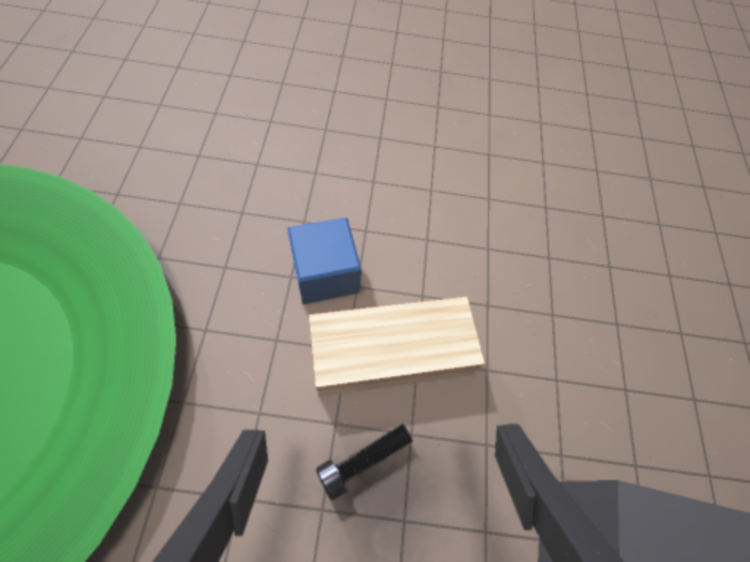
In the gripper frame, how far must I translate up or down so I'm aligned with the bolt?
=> 4.6 cm down.
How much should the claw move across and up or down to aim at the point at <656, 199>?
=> 18.4 cm to the right, 5.4 cm up.
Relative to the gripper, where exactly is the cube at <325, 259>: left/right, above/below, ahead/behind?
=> 2.6 cm to the left, 3.4 cm up, 9.2 cm forward.
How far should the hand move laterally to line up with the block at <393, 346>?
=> 0.7 cm to the right.
